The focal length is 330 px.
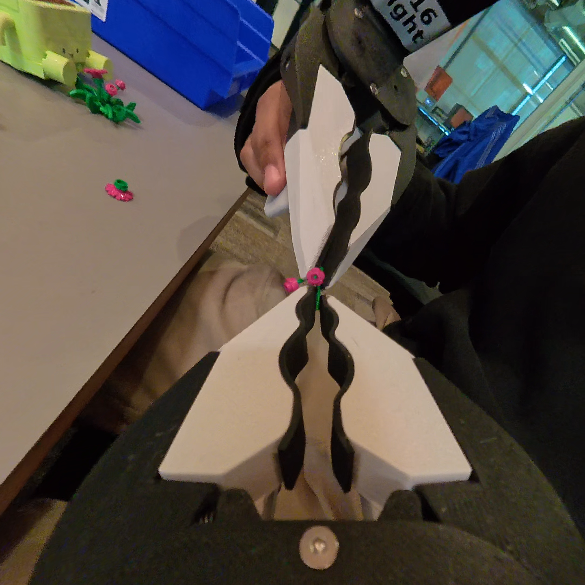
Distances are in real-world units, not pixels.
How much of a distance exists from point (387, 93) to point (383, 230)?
16.7 centimetres

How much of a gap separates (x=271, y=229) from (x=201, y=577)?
1.73 meters

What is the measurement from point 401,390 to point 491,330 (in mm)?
218

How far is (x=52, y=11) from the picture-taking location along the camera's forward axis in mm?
255

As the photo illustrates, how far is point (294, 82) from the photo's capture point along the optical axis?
0.511ft

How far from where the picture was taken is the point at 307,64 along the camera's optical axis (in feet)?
0.53

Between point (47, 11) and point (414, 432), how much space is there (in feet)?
1.10

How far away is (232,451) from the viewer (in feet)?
0.22

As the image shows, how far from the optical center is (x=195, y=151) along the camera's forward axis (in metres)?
0.33

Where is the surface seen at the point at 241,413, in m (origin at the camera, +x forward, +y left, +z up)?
(0.076, 0.011, -0.029)

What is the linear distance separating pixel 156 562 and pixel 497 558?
5.1 centimetres

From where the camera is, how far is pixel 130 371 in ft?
0.87

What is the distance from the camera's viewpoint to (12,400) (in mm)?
121

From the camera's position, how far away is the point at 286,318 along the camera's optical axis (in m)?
0.11

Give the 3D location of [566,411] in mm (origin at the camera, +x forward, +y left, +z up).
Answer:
(171, -162, -70)

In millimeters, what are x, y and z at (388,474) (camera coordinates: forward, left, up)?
(61, -20, -37)

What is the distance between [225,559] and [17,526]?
11.5cm

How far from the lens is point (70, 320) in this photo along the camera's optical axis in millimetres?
153
